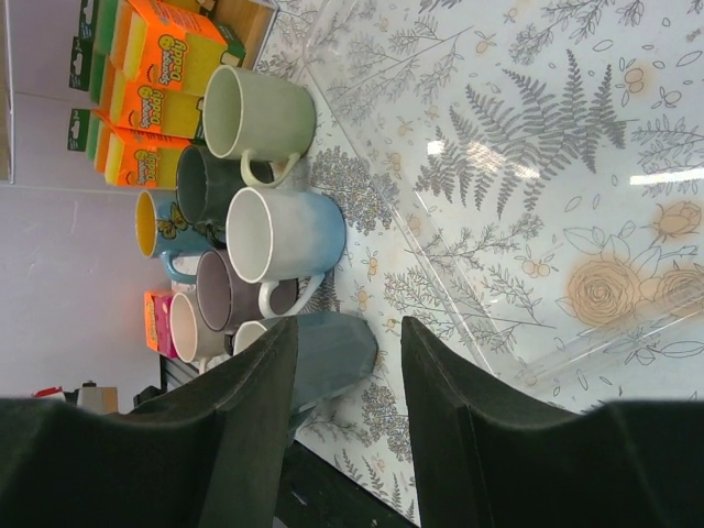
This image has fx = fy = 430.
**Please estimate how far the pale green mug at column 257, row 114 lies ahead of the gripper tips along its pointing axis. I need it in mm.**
Approx. 287 millimeters

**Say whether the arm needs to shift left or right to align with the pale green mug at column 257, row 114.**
Left

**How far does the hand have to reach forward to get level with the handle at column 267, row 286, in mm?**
Approx. 165 millimeters

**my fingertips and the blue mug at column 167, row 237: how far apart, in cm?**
Approx. 43.0 centimeters

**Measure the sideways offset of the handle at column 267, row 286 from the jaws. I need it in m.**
Left: 0.078 meters

